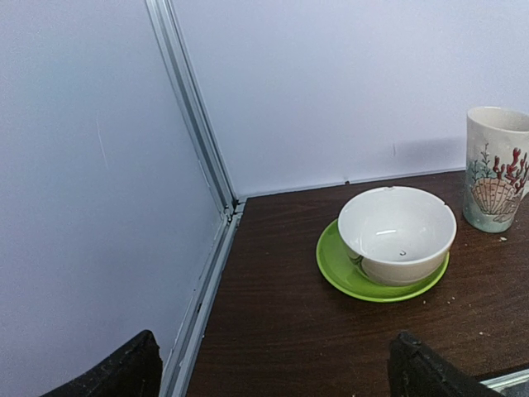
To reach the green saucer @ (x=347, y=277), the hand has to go right.
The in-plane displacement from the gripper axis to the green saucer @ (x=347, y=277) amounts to 77 mm to the right and 95 mm down.
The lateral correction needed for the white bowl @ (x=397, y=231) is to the right.
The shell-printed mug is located 293 mm from the end effector's fingertips.
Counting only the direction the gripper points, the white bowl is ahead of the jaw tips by 193 mm.
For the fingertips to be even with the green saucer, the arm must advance 161 mm.
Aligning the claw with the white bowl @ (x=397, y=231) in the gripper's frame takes 139 mm to the right and 59 mm down.
